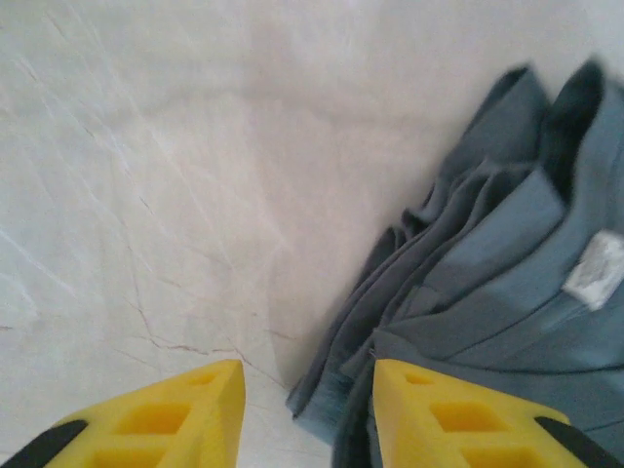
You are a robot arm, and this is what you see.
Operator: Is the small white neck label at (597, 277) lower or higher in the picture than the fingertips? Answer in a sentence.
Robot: In the picture, the small white neck label at (597, 277) appears higher than the fingertips.
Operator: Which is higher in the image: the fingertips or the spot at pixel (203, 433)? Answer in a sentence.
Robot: In the image, the fingertips appear higher than the spot at pixel (203, 433).
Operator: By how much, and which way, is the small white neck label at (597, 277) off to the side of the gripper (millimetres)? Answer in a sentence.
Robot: In the left-right direction, the small white neck label at (597, 277) is displaced from the claw by 109mm to the right.
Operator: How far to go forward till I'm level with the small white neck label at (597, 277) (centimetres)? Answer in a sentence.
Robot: The remaining forward travel before the fingers are even with the small white neck label at (597, 277) is 5.3cm.
